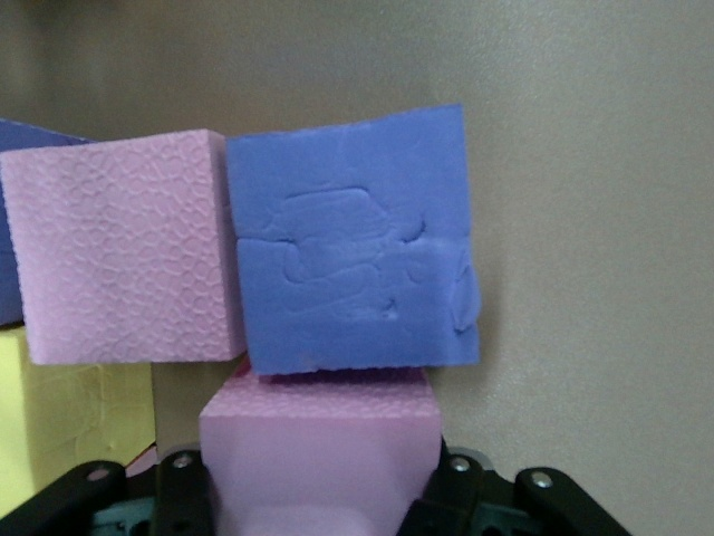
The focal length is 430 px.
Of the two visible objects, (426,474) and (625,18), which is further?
(625,18)

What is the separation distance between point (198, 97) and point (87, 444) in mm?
133

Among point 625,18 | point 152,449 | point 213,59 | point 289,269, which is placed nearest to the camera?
point 289,269

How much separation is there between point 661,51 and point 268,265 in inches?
5.74

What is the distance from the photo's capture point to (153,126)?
0.171m

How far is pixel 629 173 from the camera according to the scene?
0.148 m

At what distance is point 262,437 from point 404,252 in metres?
0.059

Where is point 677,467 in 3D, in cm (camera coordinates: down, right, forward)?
(7.1, 11.7, 15.8)

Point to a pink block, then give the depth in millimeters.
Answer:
(318, 441), 109 millimeters

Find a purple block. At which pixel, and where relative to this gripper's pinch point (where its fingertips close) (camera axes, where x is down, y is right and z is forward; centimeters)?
[351,239], offset (-7.0, 0.8, -5.8)

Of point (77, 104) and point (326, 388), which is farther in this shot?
point (77, 104)

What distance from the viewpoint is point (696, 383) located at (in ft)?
0.502

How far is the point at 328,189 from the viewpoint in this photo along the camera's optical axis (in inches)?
4.18

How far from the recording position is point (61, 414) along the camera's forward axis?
0.138m

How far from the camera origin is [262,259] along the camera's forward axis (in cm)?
11.0

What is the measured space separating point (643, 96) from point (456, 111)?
0.291 feet

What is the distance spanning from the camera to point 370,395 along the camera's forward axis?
0.118m

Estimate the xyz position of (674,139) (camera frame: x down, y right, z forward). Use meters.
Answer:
(-0.045, 0.106, 0.145)

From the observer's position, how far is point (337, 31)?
156 millimetres
